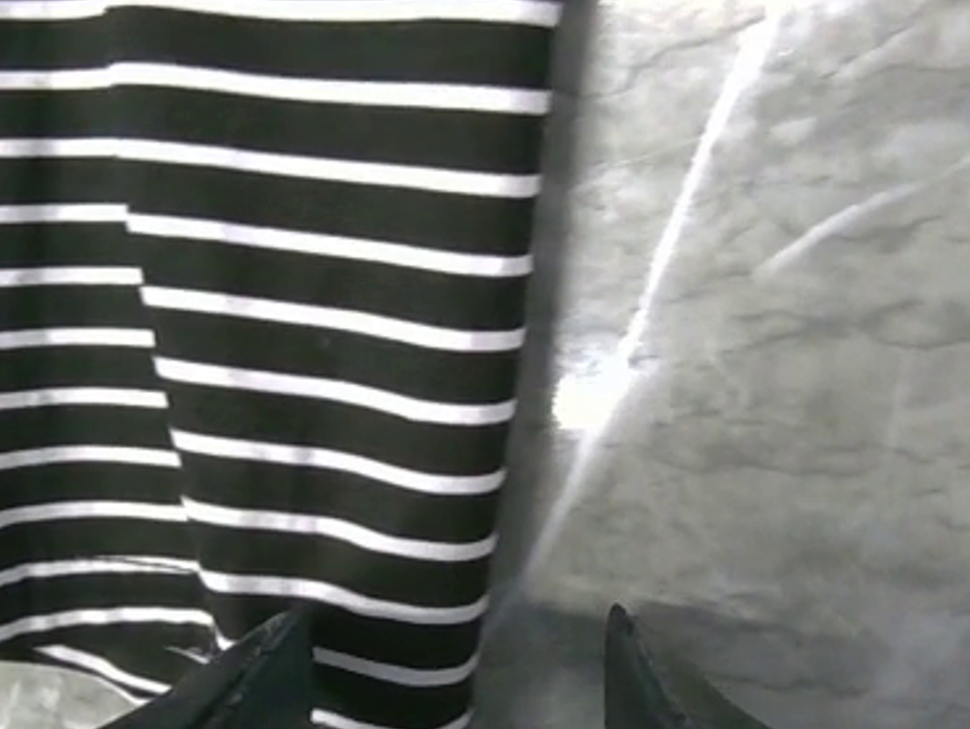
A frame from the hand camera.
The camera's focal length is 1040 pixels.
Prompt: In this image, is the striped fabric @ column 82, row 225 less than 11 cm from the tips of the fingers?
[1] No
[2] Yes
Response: [2]

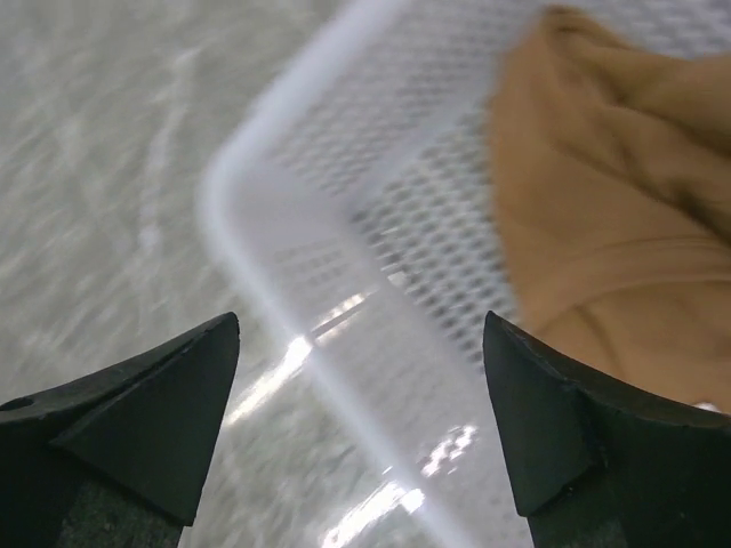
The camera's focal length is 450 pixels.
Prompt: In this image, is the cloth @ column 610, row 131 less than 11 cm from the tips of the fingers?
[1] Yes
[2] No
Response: [2]

